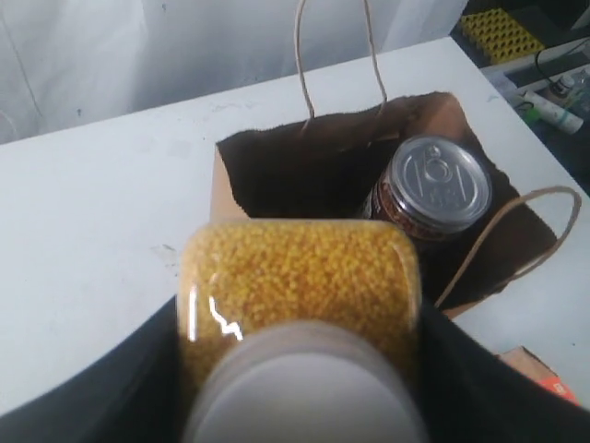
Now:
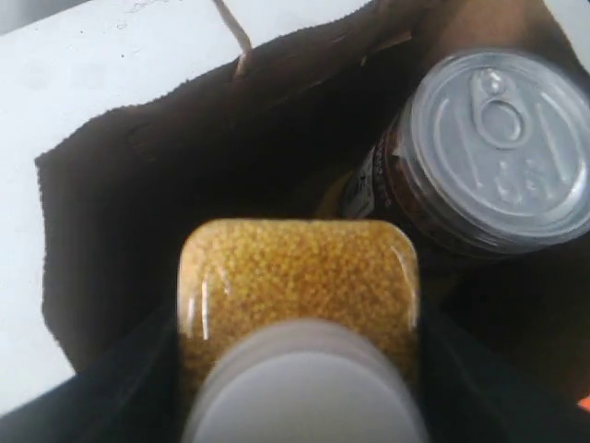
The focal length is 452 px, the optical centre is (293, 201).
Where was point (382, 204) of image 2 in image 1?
[375, 210]
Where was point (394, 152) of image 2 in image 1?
[383, 181]
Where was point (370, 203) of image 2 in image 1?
[370, 213]
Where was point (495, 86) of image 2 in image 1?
[435, 152]
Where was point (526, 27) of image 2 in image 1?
[460, 132]
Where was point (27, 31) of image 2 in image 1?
[142, 115]
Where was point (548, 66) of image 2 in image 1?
[463, 148]
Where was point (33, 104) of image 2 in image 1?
[140, 163]
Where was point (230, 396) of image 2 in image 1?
on the gripper
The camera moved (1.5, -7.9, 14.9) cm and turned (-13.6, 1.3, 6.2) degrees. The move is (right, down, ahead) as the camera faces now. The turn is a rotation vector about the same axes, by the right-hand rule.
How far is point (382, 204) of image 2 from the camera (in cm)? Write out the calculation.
In image 1: (375, 210)
Lens distortion: small
Corrected for the turn = (375, 210) rotated by (13.6, -1.3, -6.2) degrees = (361, 93)
Shift in y = 93 - 204 = -111 px
Pixels from centre = 93 - 201 = -108 px
Depth = (focal length * move down - pixels from centre * move ahead) / shift = (452 * (-7.9) - (-108) * 14.9) / (-111) = (-3570.8 - (-1609.2)) / (-111) = -1961.6 / (-111) = 17.7 cm
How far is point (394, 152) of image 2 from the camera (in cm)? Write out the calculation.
In image 1: (383, 181)
Lens distortion: small
Corrected for the turn = (383, 181) rotated by (13.6, -1.3, -6.2) degrees = (367, 61)
Shift in y = 61 - 152 = -91 px
Pixels from centre = 61 - 201 = -140 px
Depth = (focal length * move down - pixels from centre * move ahead) / shift = (452 * (-7.9) - (-140) * 14.9) / (-91) = (-3570.8 - (-2086)) / (-91) = -1484.8 / (-91) = 16.3 cm
